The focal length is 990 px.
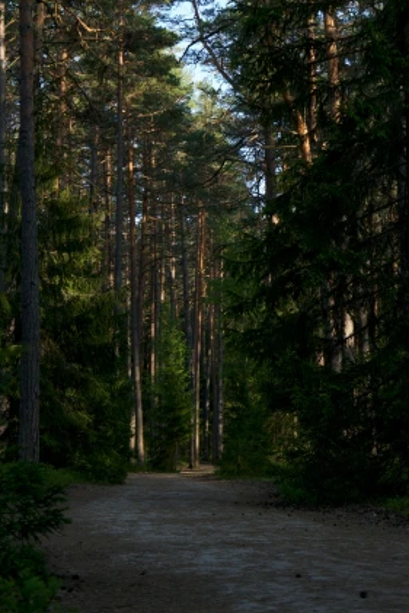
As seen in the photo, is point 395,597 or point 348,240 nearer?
point 395,597

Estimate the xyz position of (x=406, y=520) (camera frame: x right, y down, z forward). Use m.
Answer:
(2.70, 2.83, 13.44)

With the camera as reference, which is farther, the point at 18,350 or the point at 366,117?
the point at 366,117

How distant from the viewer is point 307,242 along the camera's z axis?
52.6ft

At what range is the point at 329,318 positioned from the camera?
683 inches

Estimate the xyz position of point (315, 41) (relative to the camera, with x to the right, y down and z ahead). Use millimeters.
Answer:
(1853, -4445, 16319)

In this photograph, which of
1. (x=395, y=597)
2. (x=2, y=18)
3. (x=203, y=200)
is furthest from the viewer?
(x=203, y=200)

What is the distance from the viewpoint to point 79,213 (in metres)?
24.7

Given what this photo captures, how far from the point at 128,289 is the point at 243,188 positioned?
8.64 meters

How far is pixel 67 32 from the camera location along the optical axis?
21.9 meters

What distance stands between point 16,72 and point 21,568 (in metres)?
31.1

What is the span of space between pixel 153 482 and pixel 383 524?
671 inches

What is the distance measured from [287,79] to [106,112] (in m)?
24.1

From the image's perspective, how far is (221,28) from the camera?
22.5 m

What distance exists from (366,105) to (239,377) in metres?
31.2

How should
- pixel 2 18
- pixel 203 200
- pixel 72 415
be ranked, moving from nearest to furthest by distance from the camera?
pixel 72 415
pixel 2 18
pixel 203 200

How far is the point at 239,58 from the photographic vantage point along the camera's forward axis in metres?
16.4

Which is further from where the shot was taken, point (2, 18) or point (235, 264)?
point (2, 18)

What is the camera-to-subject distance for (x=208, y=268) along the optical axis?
59505 millimetres

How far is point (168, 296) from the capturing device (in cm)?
7056

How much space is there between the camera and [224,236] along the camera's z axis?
49.4 metres

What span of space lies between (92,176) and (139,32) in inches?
637

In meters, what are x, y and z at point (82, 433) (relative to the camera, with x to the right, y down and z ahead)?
(-2.94, 3.03, 24.63)
